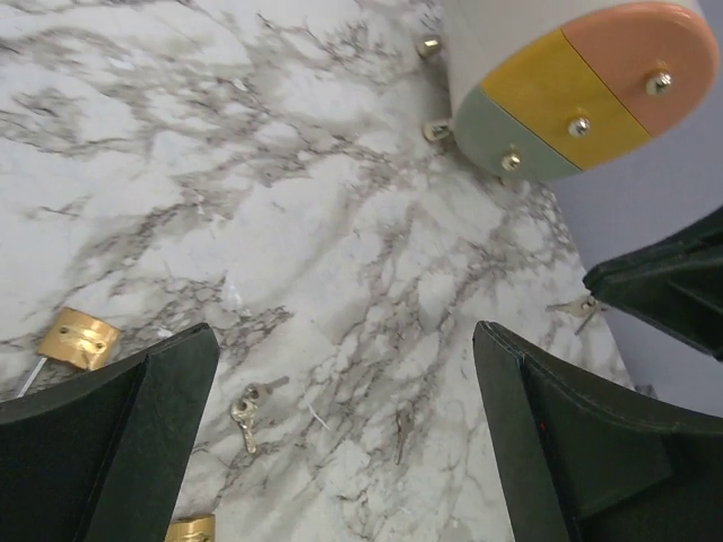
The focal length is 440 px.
Prompt: With respect to the gripper, is the key at 404,417 located on the left or on the right?
Response: right

Prompt: What's the approach-axis offset to the key at 404,417 from the fingertips? (in metres) Leave out the unit.
Response: 0.066

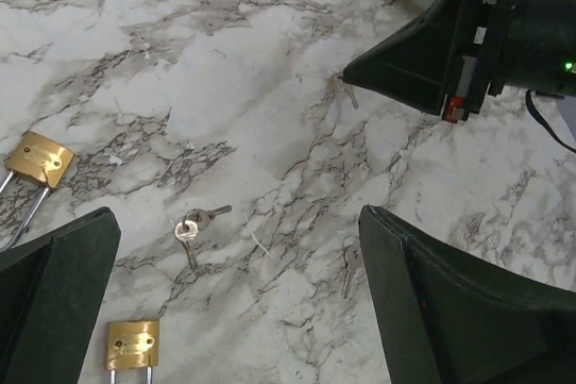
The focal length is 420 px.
Prompt: With respect to the gripper, is the brass padlock at 39,159 located on the left or on the right?
Response: left

Prompt: What's the approach-axis offset to the small silver key at 352,254 from the fingertips? (in metres) Leave out the unit.
Response: 0.084

